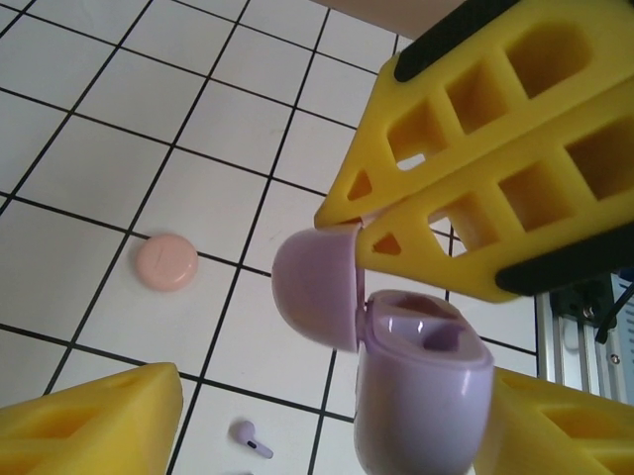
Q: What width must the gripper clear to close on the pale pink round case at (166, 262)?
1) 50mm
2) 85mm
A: 1
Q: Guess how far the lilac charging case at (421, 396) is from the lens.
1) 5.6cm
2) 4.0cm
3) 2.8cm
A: 1
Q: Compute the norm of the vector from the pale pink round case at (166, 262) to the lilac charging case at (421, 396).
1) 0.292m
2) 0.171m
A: 1
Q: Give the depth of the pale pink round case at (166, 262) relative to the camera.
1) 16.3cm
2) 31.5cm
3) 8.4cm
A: 2
